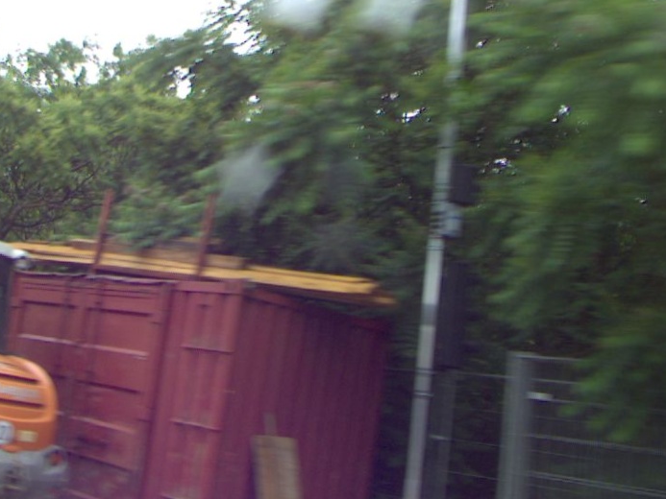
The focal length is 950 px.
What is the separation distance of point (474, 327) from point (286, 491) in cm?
305

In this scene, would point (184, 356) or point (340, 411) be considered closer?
point (184, 356)

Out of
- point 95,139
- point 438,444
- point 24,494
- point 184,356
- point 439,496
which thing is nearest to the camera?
point 24,494

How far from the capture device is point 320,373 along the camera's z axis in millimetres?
8442

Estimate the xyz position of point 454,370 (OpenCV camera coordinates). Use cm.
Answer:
(109, 110, 915)

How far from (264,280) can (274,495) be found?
177 centimetres

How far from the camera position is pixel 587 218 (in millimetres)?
7309

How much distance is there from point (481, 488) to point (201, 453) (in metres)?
4.72

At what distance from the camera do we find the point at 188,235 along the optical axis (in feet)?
31.2

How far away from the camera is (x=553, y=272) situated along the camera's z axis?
23.6ft

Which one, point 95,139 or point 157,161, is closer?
point 157,161

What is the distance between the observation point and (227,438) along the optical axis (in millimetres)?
7530

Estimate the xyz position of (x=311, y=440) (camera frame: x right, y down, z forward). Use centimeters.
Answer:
(-19, 162, 837)

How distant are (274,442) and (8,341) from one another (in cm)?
261

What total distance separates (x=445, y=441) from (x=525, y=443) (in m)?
1.41

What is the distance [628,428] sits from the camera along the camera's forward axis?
8.03 meters

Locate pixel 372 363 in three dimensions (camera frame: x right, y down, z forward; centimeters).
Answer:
(34, 101, 900)

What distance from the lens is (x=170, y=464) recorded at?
7.70 m

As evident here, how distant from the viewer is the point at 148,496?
775cm

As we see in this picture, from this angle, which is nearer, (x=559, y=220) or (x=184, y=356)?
(x=559, y=220)

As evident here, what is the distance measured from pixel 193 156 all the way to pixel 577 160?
614 cm

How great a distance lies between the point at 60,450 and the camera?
7653mm

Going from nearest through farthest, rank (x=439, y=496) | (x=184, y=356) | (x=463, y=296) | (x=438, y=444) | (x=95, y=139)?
(x=184, y=356)
(x=463, y=296)
(x=438, y=444)
(x=439, y=496)
(x=95, y=139)
